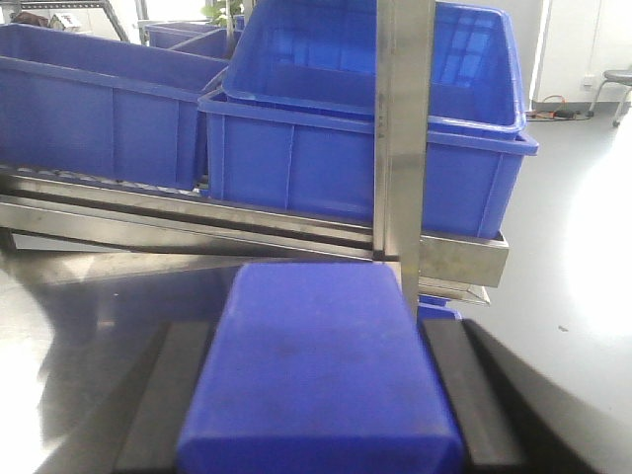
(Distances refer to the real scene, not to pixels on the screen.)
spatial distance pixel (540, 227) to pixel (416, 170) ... 199cm
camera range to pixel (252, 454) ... 7cm
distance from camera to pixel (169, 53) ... 91cm
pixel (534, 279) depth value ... 192cm
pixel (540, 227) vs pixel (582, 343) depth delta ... 79cm
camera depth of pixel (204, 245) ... 70cm
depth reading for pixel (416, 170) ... 61cm
